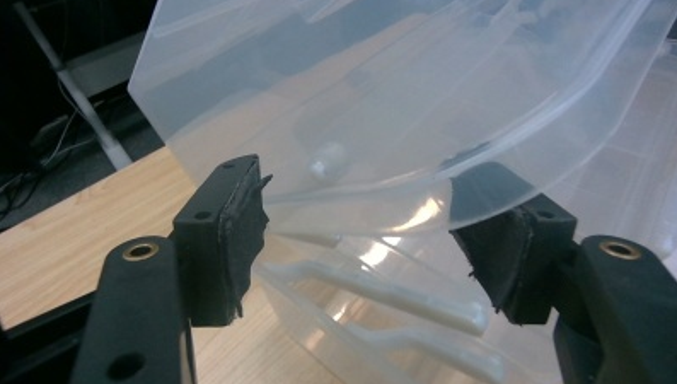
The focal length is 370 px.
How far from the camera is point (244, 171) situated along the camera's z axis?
0.333 ft

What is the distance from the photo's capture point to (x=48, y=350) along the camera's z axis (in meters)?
0.066

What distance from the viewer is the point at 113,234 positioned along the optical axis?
353mm

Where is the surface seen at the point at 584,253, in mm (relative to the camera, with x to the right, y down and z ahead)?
(48, 12, 72)

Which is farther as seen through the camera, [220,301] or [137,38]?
[137,38]

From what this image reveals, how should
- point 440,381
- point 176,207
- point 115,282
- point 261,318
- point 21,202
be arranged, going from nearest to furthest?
point 115,282 < point 440,381 < point 261,318 < point 176,207 < point 21,202

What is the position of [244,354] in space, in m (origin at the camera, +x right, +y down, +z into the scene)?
(-0.066, 0.115, 0.259)

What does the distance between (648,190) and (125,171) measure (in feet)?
1.724

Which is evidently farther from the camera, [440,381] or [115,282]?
[440,381]

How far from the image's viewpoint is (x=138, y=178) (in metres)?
0.409

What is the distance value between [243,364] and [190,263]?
206 mm

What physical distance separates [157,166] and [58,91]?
169.7 centimetres

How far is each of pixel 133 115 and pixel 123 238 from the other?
5.426ft

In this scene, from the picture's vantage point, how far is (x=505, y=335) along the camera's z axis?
25.0 centimetres

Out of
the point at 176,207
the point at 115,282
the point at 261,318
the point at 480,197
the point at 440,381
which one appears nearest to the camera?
the point at 115,282

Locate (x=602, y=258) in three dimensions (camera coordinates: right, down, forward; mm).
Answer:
(50, 13, 70)

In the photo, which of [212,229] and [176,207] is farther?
[176,207]

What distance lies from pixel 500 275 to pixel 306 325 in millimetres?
194

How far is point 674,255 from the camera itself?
279 mm

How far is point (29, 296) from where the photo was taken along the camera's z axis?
1.024 ft

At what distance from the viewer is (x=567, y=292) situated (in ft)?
0.250

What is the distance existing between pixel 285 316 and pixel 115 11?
5.925 feet

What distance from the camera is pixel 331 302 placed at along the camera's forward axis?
0.917 feet
